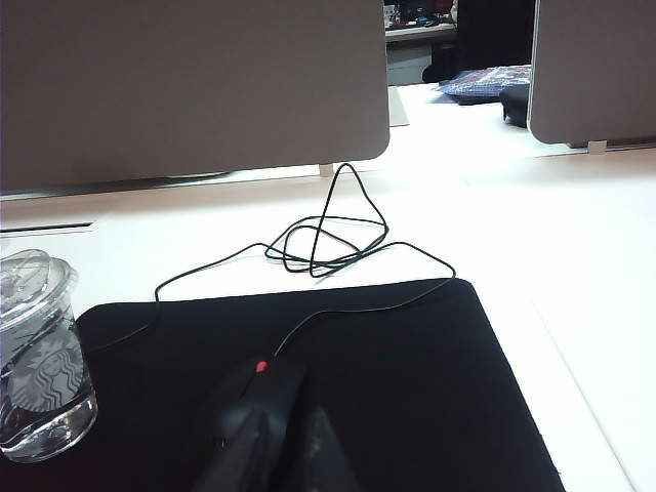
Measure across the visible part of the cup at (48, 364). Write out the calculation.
True size: about 12.5 cm
Opposite edges: (48, 255), (48, 457)
Apparent size = 457 - 255 = 202 px
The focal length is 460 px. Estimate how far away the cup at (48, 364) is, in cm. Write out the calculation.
Depth = focal length * true size / apparent size = 460 * 12.5 / 202 = 28.5 cm
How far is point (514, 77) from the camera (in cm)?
112.0
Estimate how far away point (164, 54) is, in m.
0.659
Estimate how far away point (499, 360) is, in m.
0.329
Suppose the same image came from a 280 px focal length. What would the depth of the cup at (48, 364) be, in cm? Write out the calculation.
Depth = focal length * true size / apparent size = 280 * 12.5 / 202 = 17.3 cm
